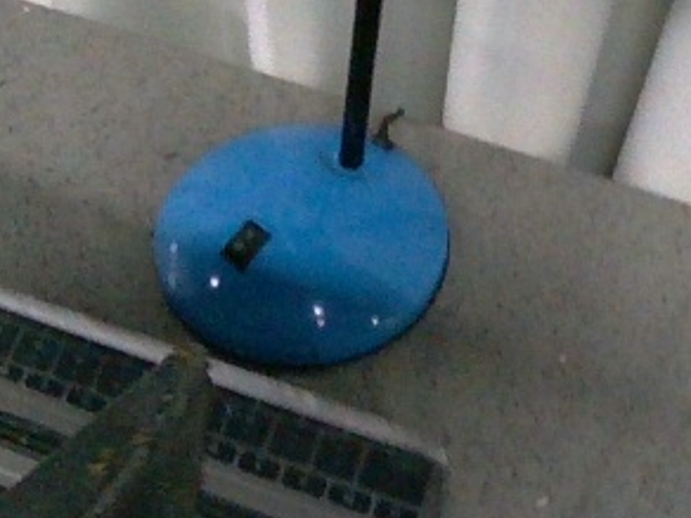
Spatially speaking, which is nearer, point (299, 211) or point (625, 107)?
point (299, 211)

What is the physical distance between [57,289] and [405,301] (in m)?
0.16

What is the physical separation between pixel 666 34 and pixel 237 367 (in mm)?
249

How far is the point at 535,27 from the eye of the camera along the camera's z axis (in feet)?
1.41

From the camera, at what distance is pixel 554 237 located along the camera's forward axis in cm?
46.5

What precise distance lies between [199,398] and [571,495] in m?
0.32

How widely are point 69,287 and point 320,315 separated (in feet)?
0.39

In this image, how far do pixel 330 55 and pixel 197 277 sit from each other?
0.522 feet

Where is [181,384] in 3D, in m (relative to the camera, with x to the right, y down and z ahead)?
(-0.015, 0.012, 0.092)

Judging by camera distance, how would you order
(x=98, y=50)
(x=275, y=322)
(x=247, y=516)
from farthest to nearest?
1. (x=98, y=50)
2. (x=275, y=322)
3. (x=247, y=516)

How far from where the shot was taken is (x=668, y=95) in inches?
17.24

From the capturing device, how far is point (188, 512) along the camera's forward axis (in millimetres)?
93

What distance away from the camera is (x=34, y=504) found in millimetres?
77

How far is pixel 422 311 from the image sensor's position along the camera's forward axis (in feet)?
1.42

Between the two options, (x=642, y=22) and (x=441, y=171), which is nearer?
(x=642, y=22)

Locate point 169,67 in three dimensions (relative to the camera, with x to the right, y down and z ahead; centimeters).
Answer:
(-9.9, -10.9, 53.7)

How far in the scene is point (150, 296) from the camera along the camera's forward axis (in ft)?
1.46

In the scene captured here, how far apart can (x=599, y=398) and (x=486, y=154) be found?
0.15 metres

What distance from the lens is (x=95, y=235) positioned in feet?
1.53

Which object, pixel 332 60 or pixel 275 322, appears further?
pixel 332 60

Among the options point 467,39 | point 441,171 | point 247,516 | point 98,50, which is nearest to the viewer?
point 247,516

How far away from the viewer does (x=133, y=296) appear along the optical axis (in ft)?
1.46

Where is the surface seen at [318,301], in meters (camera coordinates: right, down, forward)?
(-0.011, 0.018, 0.421)
